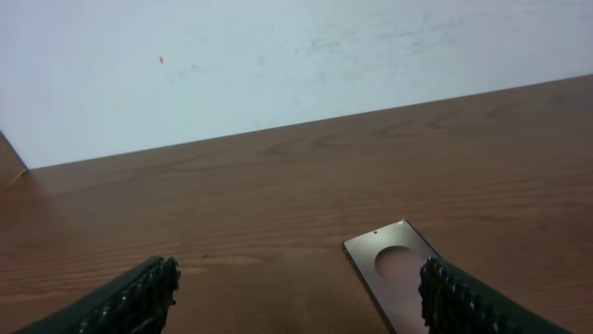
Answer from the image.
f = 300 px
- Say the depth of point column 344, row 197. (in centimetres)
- I'd say 39.2 cm.
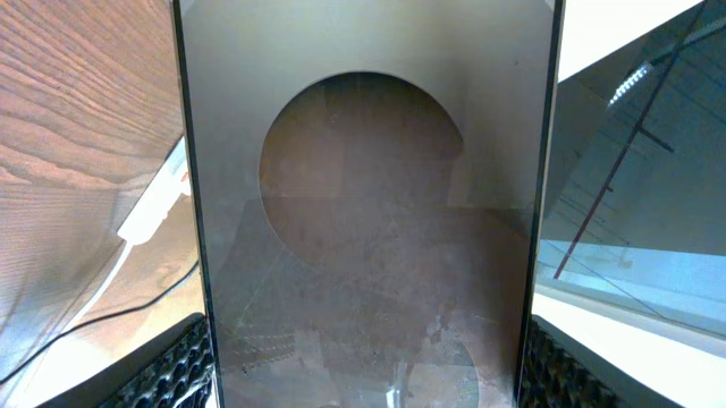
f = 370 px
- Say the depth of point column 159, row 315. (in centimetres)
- I'd say 92.3 cm.
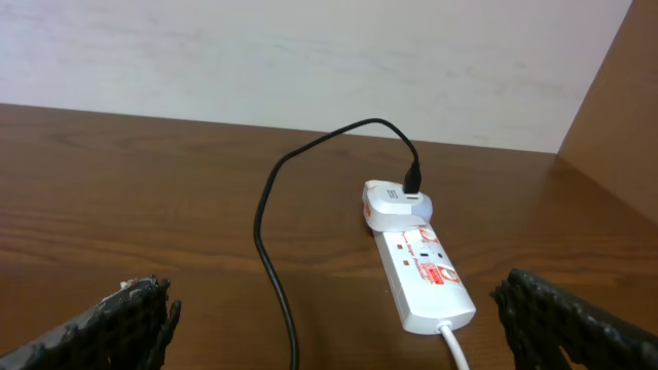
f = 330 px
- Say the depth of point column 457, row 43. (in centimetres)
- I'd say 56.4 cm.
